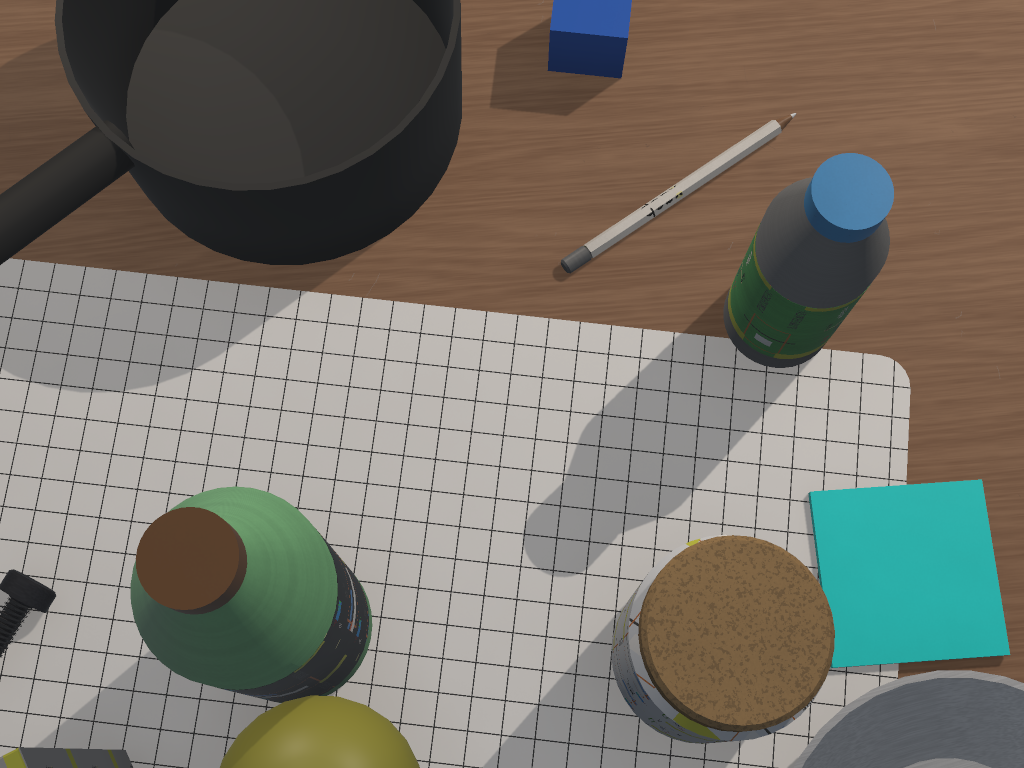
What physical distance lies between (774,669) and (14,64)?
463 millimetres

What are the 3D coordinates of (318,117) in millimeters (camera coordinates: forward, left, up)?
(670, 93, 128)

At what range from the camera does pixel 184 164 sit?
663mm

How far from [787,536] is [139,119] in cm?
36.2

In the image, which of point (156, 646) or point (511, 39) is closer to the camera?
point (156, 646)

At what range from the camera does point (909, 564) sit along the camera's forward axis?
0.61 metres

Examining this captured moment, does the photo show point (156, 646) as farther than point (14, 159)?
No

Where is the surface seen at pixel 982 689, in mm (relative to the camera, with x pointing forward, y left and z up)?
(581, -196, -127)

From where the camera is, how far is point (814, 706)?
1.969 ft

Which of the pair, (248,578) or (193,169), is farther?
(193,169)

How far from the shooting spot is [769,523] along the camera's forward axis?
621 millimetres

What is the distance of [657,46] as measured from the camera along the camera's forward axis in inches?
26.94

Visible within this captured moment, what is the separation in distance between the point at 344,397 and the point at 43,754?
0.696ft

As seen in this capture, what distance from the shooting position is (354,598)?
1.776 feet

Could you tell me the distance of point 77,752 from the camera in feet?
1.73

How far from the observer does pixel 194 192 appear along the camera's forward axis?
1.883 ft

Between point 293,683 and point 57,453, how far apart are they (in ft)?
0.63

